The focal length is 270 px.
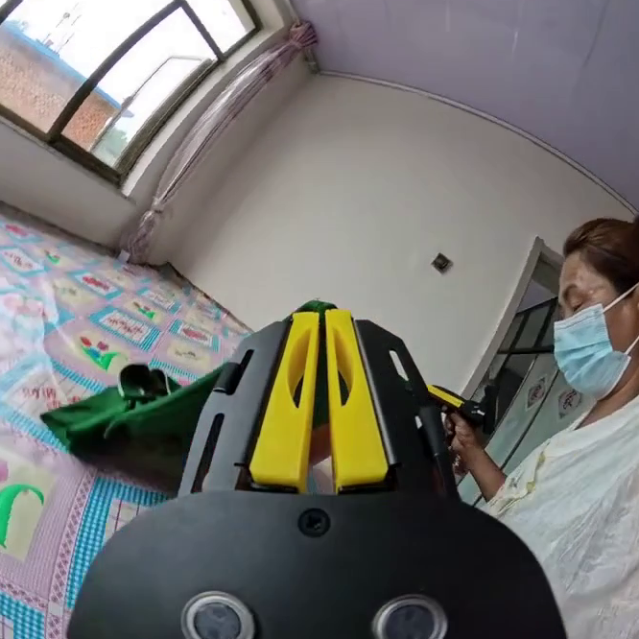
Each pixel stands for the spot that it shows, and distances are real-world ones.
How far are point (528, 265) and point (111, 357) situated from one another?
2.192 m

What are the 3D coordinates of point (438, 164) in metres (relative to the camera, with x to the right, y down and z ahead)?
(0.844, -1.095, 1.626)

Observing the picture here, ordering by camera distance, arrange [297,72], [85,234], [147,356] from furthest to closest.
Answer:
1. [297,72]
2. [85,234]
3. [147,356]

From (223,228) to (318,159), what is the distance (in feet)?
2.939

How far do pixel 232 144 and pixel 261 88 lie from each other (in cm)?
51.5

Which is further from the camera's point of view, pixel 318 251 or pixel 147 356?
pixel 318 251

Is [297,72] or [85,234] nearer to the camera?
[85,234]

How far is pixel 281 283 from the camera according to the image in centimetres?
180.2

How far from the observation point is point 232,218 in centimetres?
194.1

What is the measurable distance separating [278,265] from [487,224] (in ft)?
4.724

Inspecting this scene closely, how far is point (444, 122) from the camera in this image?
164.0 cm

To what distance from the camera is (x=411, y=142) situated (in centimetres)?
168.9

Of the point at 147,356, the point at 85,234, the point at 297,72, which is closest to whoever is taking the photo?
the point at 147,356

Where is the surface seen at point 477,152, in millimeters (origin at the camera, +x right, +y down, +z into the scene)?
(1159, -1228, 1564)

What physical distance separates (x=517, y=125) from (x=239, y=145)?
89.19 inches

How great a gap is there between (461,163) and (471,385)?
1514 mm

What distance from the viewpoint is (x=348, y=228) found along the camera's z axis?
173.1cm

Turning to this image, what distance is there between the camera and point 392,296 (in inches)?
63.92

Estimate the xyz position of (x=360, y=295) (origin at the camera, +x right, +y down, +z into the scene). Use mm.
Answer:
(253, -152, 1675)

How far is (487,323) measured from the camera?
57.41 inches

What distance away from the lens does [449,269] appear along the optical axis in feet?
5.091

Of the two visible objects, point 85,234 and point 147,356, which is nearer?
point 147,356

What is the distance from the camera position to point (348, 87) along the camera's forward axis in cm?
186.3
